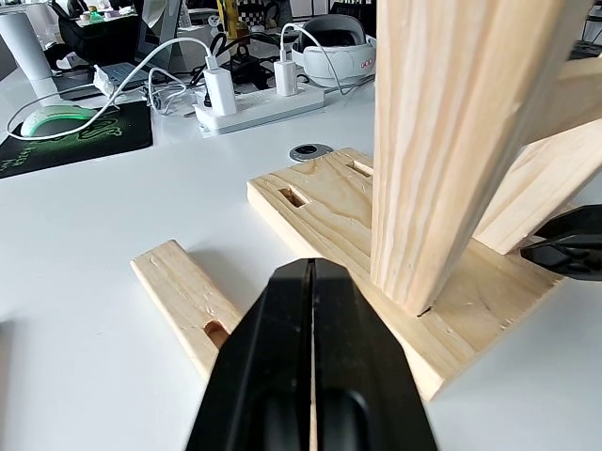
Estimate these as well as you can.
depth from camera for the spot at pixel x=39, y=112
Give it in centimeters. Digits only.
46.9
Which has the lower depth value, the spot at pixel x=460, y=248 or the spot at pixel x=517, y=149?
spot at pixel x=517, y=149
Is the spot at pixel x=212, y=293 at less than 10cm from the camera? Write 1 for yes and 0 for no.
0
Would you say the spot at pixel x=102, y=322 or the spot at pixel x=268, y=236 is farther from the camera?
spot at pixel x=268, y=236
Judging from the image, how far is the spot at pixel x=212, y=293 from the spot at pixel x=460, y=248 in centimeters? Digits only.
14.7
